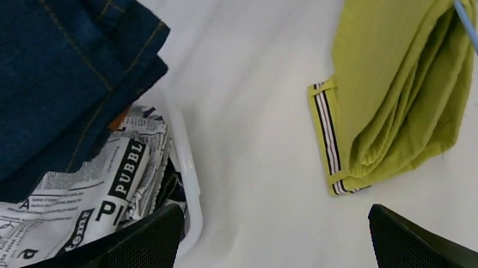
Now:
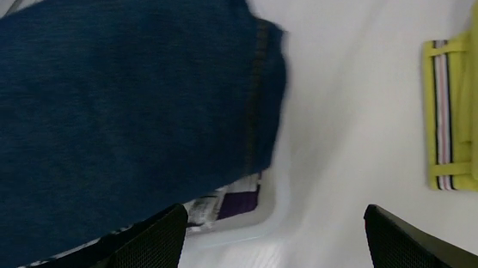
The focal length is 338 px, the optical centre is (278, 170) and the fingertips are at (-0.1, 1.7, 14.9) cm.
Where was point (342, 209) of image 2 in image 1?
[262, 227]
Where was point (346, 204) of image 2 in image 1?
[265, 224]
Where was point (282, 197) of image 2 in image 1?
[194, 220]
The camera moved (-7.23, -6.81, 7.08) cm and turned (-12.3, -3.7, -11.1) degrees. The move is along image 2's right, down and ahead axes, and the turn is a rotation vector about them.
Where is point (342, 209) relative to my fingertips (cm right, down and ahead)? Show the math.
In image 1: (262, 227)
Lens distortion: small
Corrected for the turn = (262, 227) rotated by (12.3, 3.7, 11.1) degrees = (280, 152)
Shift in x = 280 - 342 = -62 px
Pixels from centre = 280 - 278 = 2 px
Depth = (focal length * move right - pixels from centre * move ahead) / shift = (338 * (-7.23) - 2 * 7.08) / (-62) = (-2443.74 - 14.16) / (-62) = -2457.9 / (-62) = 39.6 cm
Right of the camera = (x - centre x) * depth / focal length = (342 - 278) * 39.6 / 338 = 7.5 cm
Down from the camera = (y - centre y) * depth / focal length = (209 - 170) * 39.6 / 338 = 4.6 cm
From the fingertips = (right, down, depth) - fingertips = (7.5, 4.6, 39.6) - (-0.1, 1.7, 14.9) = (7.6, 2.9, 24.7) cm
Would the fingertips close on that exact spot? no
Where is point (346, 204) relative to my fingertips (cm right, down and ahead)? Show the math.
In image 1: (265, 224)
Lens distortion: small
Corrected for the turn = (265, 224) rotated by (12.3, 3.7, 11.1) degrees = (284, 150)
Shift in x = 284 - 346 = -62 px
Pixels from centre = 284 - 278 = 6 px
Depth = (focal length * move right - pixels from centre * move ahead) / shift = (338 * (-7.23) - 6 * 7.08) / (-62) = (-2443.74 - 42.48) / (-62) = -2486.22 / (-62) = 40.1 cm
Right of the camera = (x - centre x) * depth / focal length = (346 - 278) * 40.1 / 338 = 8.1 cm
Down from the camera = (y - centre y) * depth / focal length = (204 - 170) * 40.1 / 338 = 4.0 cm
From the fingertips = (right, down, depth) - fingertips = (8.1, 4.0, 40.1) - (-0.1, 1.7, 14.9) = (8.2, 2.3, 25.2) cm
Would the fingertips close on that exact spot? no
